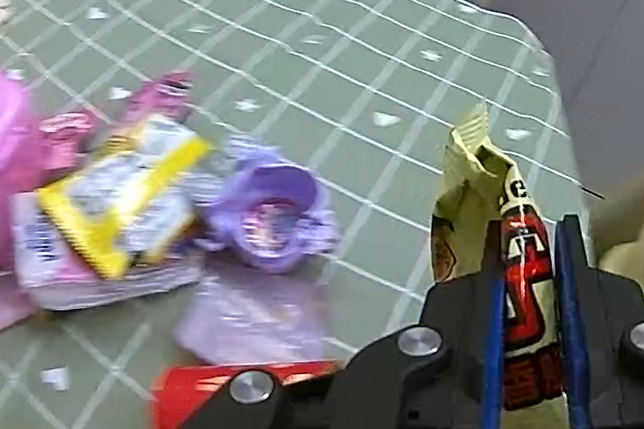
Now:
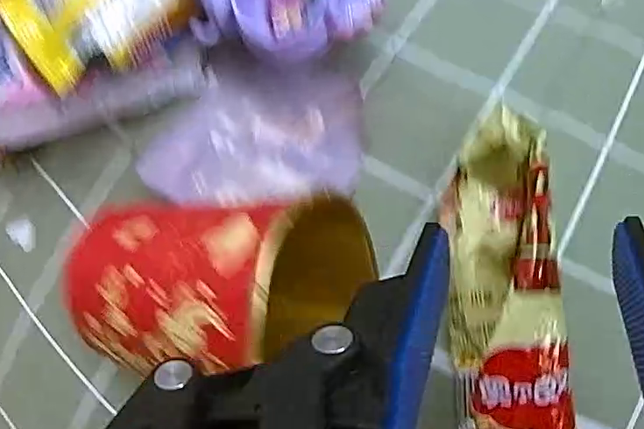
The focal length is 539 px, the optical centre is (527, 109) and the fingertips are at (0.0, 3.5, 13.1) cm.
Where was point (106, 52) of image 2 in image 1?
[145, 253]
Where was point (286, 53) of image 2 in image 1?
[270, 264]
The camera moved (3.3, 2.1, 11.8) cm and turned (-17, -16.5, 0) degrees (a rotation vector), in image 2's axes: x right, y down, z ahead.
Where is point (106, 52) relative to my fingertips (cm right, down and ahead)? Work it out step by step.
In image 1: (145, 253)
Lens distortion: large, but it has little effect on this depth
Without the rotation = (145, 253) rotated by (17, 16.5, 0) degrees = (351, 81)
Shift in x = 351 − 106 = 245 px
Pixels from centre = 351 − 527 = -176 px
Depth = (focal length × move right − pixels from centre × move ahead) ÷ shift = (539 × 3.3 − (-176) × 11.8) ÷ 245 = (1778.7 − (-2076.8)) ÷ 245 = 3855.5 ÷ 245 = 15.7 cm
Right of the camera ≈ -16.0 cm
Down from the camera ≈ -2.2 cm
Offset = (right, down, depth) − fingertips = (-16.0, -2.2, 15.7) − (0.0, 3.5, 13.1) = (-16.0, -5.7, 2.6) cm
Between the fingers? no
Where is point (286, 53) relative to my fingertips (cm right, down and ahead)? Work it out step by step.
In image 1: (270, 264)
Lens distortion: too large to triangulate
Depth by eye ≈ 18.1 cm
Right of the camera ≈ -8.8 cm
Down from the camera ≈ -2.0 cm
Offset = (right, down, depth) − fingertips = (-8.8, -2.0, 18.1) − (0.0, 3.5, 13.1) = (-8.8, -5.5, 5.0) cm
Between the fingers? no
